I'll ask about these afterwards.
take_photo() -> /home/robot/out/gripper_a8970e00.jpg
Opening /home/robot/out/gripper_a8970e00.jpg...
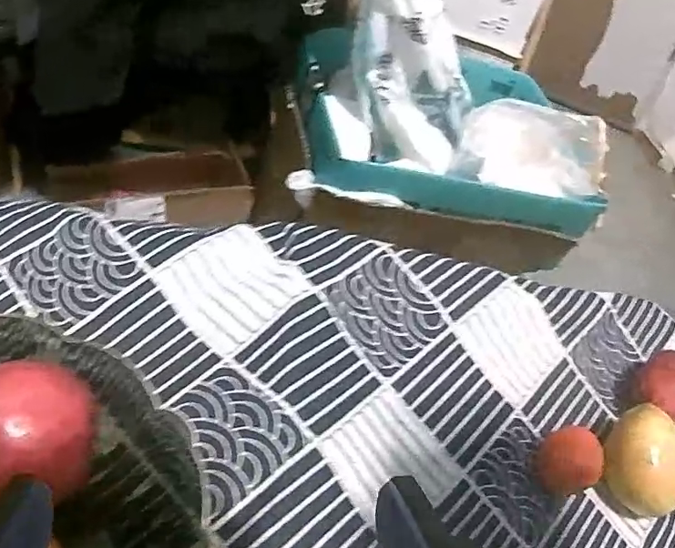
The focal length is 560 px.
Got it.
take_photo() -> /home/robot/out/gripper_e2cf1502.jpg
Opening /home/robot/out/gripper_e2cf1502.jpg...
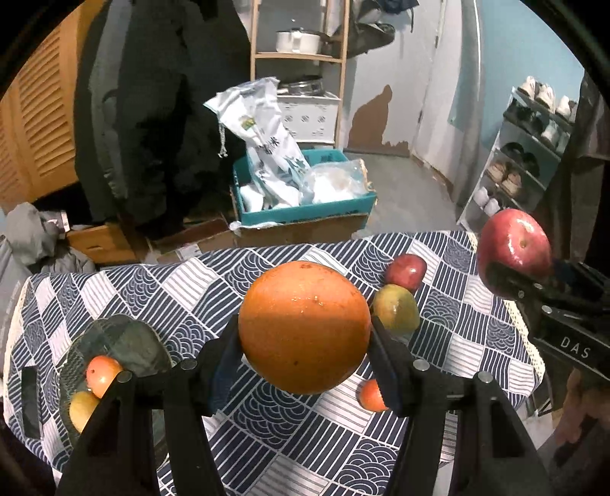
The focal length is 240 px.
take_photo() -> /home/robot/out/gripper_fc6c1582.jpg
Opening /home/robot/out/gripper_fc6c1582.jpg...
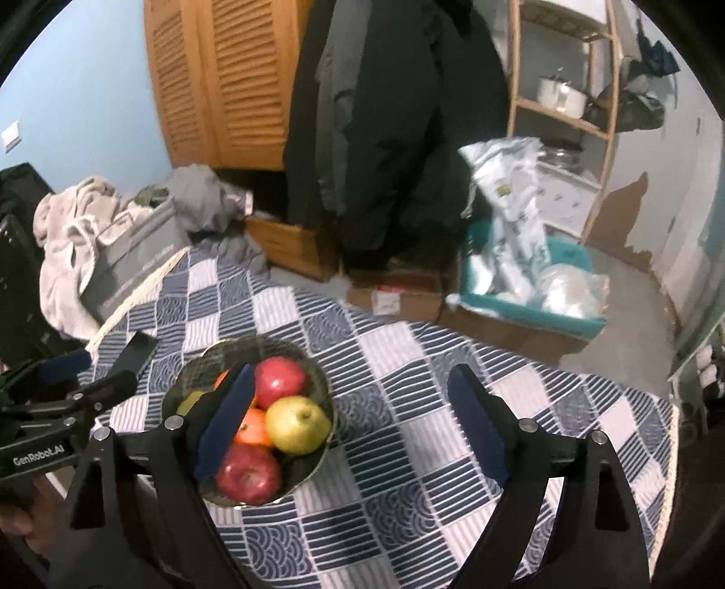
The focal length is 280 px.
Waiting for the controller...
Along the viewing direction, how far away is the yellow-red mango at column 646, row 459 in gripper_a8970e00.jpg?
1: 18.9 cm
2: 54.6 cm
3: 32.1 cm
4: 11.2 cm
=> 3
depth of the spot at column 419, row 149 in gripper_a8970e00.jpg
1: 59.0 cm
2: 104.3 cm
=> 1
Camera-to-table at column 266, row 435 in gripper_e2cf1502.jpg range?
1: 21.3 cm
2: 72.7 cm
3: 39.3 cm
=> 1
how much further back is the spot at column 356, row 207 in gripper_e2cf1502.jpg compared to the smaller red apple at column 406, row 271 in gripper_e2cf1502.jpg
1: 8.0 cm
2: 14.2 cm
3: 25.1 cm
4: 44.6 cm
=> 3
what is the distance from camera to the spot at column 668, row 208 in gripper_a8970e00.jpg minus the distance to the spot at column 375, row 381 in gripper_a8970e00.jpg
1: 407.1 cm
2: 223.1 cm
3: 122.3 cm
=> 3
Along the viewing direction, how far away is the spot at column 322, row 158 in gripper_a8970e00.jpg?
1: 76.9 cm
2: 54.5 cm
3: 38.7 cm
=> 2
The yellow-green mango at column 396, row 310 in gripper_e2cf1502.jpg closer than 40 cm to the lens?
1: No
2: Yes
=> 2
